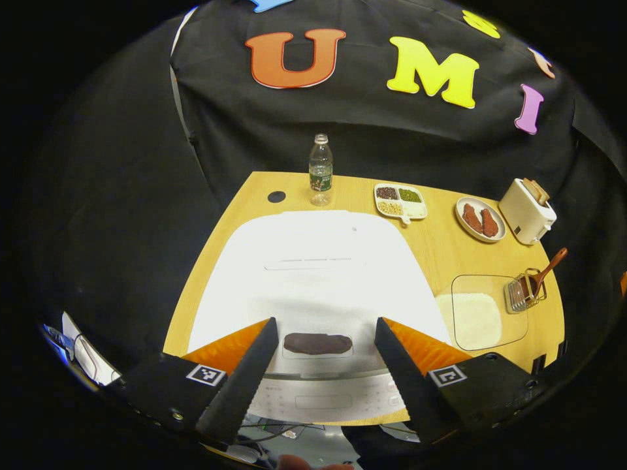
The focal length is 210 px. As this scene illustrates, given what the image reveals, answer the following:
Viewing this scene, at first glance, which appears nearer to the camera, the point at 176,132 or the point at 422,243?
the point at 422,243

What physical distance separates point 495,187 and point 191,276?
1141mm

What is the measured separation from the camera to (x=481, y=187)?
2.146 feet

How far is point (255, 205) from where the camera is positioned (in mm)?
579

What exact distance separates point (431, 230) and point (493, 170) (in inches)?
20.34

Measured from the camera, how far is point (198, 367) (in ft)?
0.23

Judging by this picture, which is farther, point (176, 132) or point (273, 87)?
point (176, 132)

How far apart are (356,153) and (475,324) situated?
27.20 inches

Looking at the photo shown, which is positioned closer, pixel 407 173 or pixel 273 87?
pixel 273 87

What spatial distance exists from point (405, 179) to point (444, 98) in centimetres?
40.7

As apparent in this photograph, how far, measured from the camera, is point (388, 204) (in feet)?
1.80

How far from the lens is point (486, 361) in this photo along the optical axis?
0.06m

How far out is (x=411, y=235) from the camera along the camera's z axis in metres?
0.48

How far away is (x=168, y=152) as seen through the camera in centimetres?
56.5

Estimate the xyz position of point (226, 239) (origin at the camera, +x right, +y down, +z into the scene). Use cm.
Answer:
(-21.7, 1.1, 49.2)

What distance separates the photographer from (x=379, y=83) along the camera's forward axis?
46.4cm

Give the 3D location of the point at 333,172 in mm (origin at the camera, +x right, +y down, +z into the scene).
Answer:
(71, -268, 754)

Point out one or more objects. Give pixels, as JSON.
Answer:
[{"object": "dark oval button", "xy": [317, 343]}, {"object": "rice cooker", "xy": [316, 281]}]
